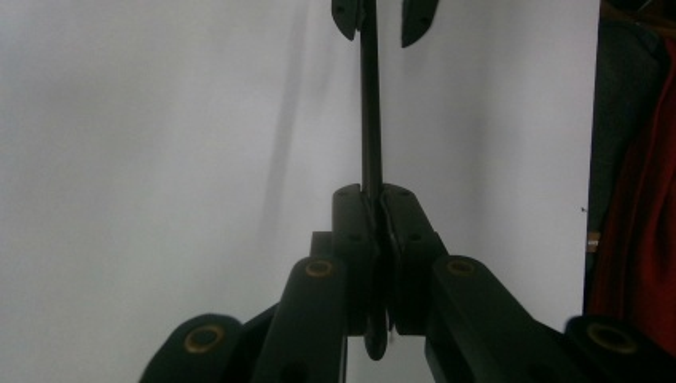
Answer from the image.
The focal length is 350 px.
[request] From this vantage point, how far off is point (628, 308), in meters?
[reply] 0.195 m.
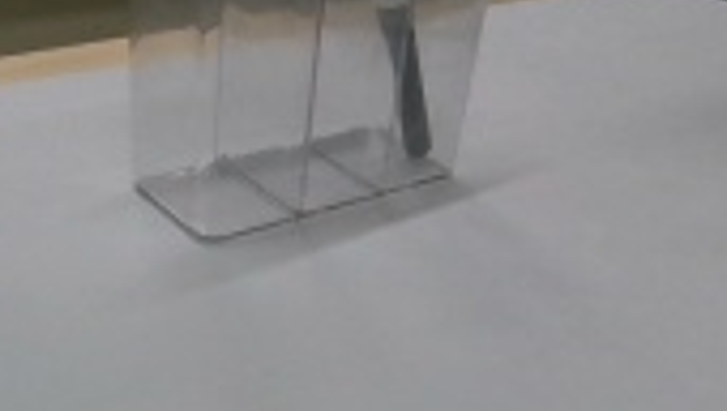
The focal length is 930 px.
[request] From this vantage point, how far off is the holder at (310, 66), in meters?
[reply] 0.327 m.
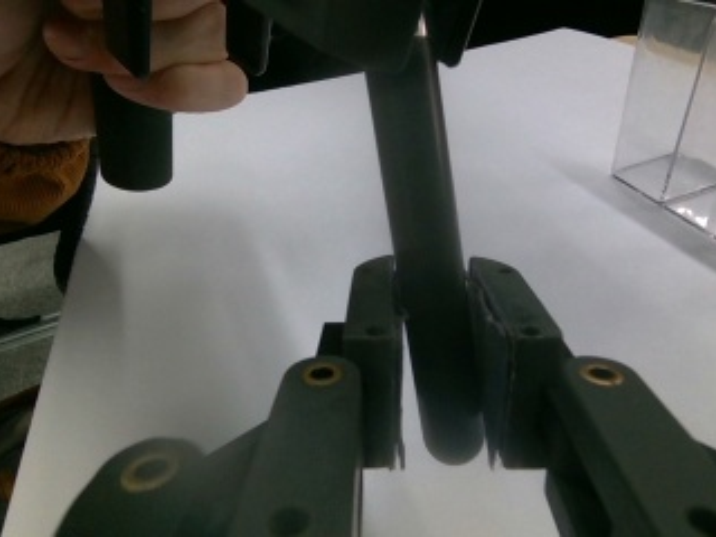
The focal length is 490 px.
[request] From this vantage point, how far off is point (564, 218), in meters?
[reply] 0.259 m.
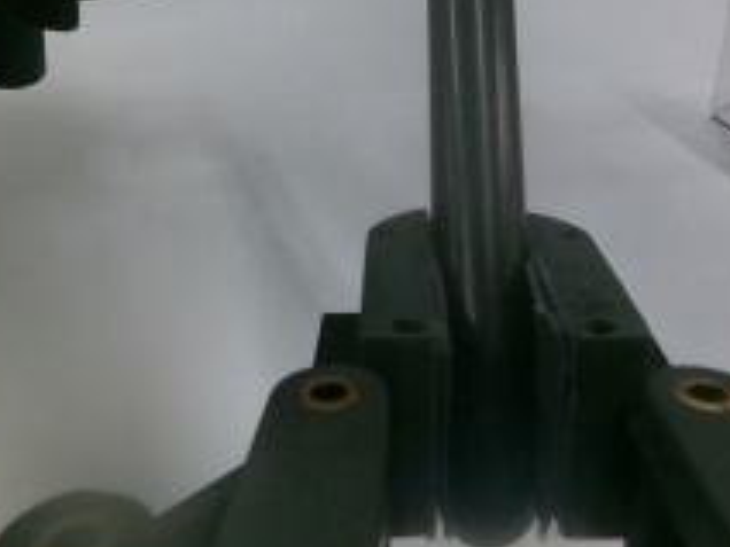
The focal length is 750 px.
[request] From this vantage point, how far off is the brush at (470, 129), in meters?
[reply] 0.085 m.
